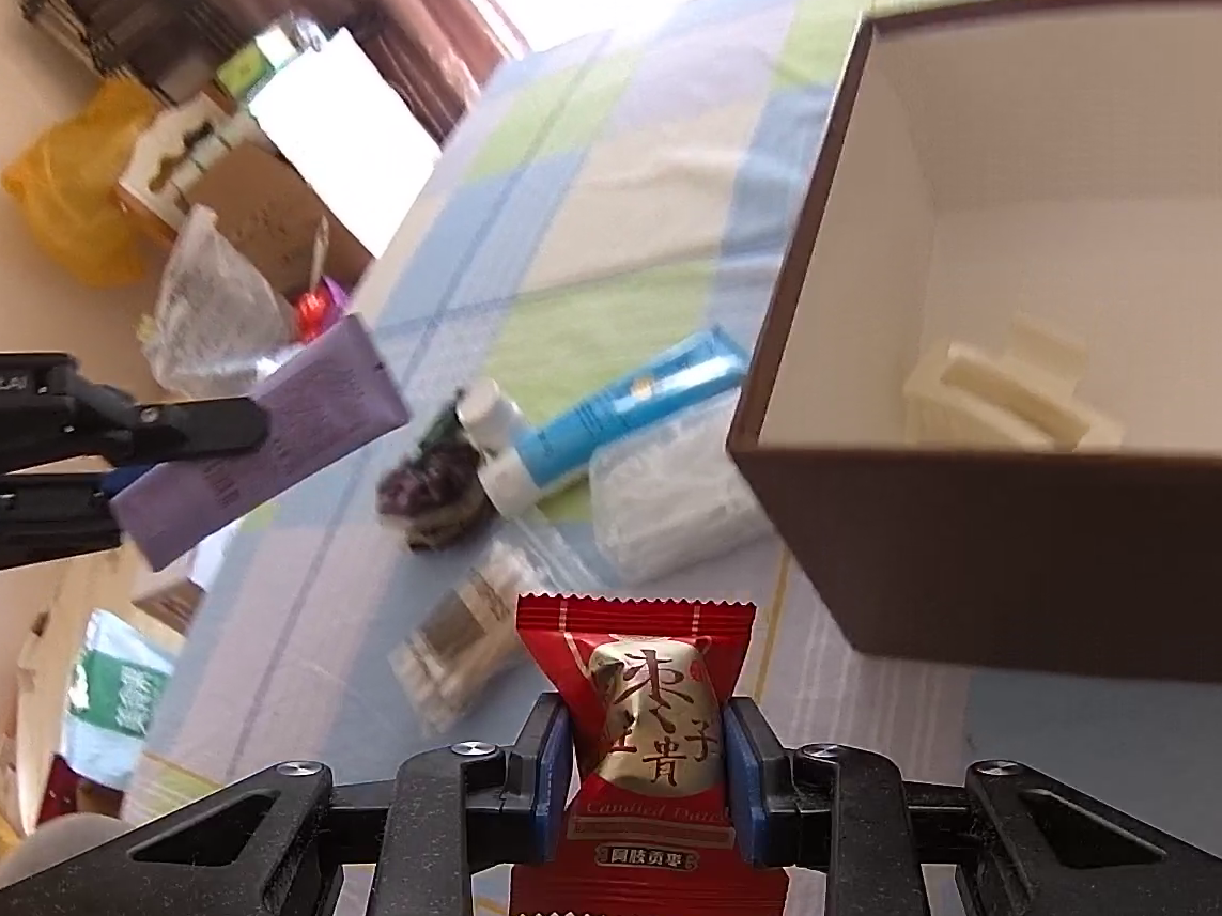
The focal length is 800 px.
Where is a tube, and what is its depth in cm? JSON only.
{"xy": [544, 458], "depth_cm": 36.3}
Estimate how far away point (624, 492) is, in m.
0.324
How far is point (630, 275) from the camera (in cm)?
45.2
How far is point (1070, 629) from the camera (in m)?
0.205
